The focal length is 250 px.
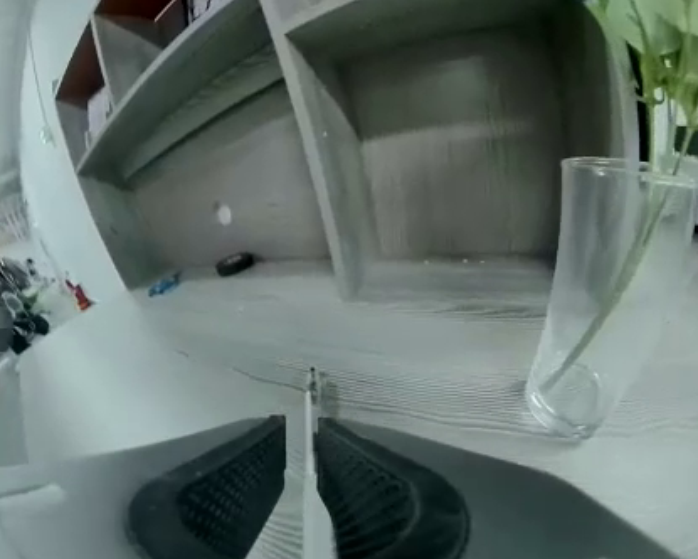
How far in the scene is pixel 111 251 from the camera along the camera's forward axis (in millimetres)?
475

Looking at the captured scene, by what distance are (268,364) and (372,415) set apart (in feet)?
0.33

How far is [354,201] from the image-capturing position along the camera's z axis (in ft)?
0.96

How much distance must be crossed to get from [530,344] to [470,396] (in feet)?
0.24

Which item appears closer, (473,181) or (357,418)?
(357,418)

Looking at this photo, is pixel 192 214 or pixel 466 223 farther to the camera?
pixel 192 214

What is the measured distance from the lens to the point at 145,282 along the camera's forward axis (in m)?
0.55

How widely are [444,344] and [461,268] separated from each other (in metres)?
0.14

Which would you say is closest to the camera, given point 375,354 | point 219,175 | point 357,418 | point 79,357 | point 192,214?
point 357,418

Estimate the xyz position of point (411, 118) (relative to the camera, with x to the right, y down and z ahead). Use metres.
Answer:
(0.081, -0.195, 0.288)

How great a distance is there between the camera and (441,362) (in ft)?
0.59

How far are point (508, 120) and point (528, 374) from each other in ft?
0.88

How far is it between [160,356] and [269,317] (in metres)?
0.14

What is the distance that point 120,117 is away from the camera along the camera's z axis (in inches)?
10.57

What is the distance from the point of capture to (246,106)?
1.113ft

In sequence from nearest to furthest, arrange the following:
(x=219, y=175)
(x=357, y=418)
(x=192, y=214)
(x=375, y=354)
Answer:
(x=357, y=418)
(x=375, y=354)
(x=219, y=175)
(x=192, y=214)

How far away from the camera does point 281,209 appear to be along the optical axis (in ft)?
1.36

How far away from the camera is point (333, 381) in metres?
0.18

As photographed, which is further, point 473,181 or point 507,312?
point 473,181

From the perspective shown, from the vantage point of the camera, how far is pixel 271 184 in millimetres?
400

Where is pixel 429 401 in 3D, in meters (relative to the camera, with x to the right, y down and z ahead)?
(0.053, 0.076, 0.151)

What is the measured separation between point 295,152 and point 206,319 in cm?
27.5

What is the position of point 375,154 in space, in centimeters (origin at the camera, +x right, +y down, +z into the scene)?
(3.9, -16.5, 32.3)
